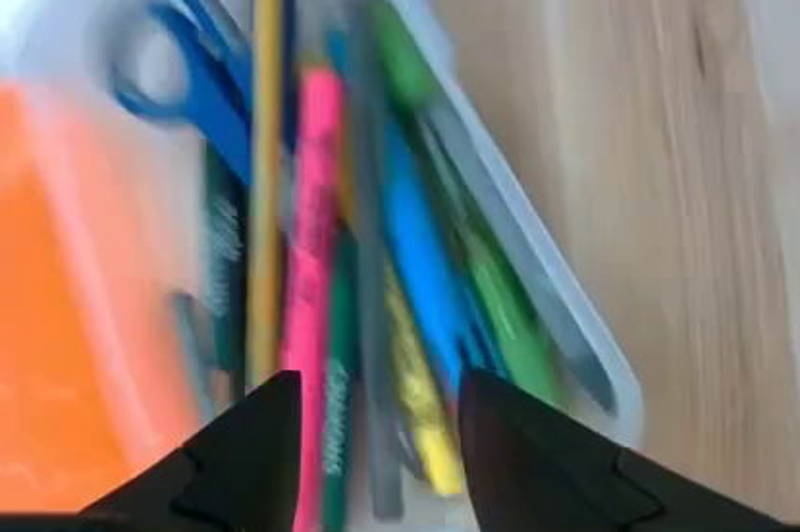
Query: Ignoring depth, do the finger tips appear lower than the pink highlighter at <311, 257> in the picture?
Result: yes
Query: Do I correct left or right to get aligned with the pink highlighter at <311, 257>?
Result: left
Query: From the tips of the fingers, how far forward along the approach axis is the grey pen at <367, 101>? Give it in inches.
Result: 3.1 inches
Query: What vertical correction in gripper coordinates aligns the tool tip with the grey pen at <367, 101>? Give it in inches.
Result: up: 1.8 inches
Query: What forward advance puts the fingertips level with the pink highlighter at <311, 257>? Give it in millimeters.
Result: 69 millimeters
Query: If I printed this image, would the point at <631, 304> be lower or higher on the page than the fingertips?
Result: higher
